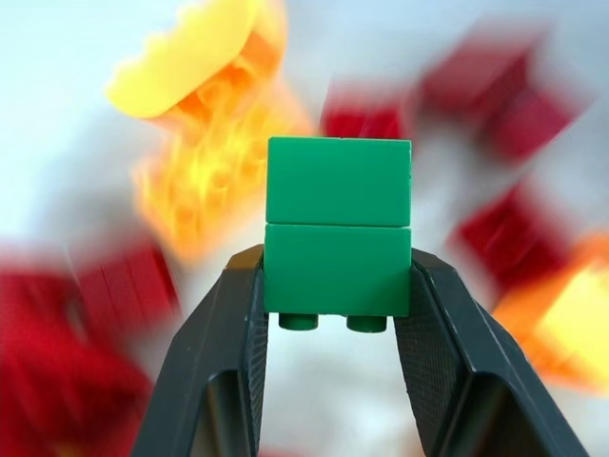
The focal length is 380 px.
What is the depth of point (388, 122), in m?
0.161
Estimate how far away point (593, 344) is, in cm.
12.3
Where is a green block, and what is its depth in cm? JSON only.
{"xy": [324, 181], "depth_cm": 8.6}
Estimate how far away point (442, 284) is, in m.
0.073
